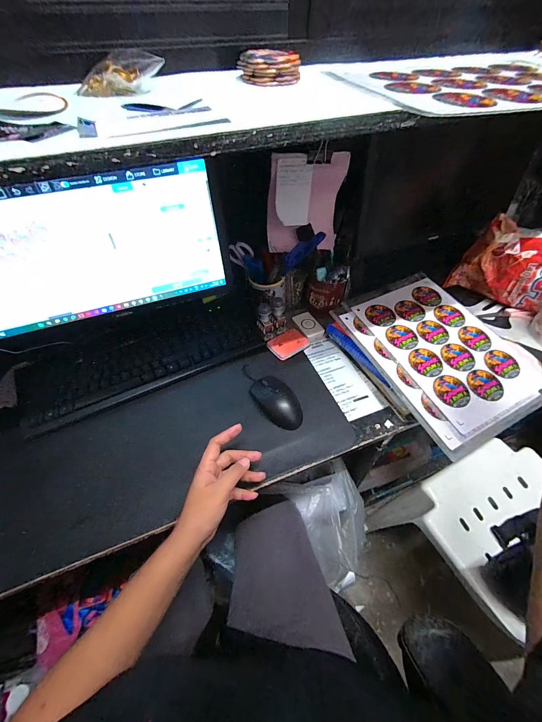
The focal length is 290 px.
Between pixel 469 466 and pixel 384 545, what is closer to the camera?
pixel 469 466

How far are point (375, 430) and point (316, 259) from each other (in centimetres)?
35.6

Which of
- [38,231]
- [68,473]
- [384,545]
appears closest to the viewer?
[38,231]

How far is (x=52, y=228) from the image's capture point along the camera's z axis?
44.6 cm

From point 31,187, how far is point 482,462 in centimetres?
104.1

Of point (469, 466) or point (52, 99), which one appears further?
point (469, 466)

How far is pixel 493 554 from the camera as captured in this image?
63.6 cm

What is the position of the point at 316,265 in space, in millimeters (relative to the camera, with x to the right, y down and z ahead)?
(95, -198, 609)

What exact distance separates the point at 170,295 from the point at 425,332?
0.502m

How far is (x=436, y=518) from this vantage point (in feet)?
2.170

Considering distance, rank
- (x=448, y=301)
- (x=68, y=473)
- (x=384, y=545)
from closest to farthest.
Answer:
(x=68, y=473) < (x=448, y=301) < (x=384, y=545)

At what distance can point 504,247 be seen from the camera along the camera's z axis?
0.627 meters

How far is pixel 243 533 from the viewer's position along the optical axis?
614 millimetres

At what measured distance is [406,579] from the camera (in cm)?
91.4

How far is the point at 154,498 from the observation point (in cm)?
53.9

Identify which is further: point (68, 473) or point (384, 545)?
point (384, 545)

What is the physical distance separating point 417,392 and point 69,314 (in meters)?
0.635

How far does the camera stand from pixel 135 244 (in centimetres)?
49.8

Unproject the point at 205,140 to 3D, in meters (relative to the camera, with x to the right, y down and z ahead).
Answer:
(-0.054, -0.184, 0.243)

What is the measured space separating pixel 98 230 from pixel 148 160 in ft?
0.949

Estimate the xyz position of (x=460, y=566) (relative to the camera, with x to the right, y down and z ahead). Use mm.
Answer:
(398, 431, 616)

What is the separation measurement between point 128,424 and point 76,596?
0.482 meters

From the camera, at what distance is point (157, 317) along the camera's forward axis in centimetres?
58.5
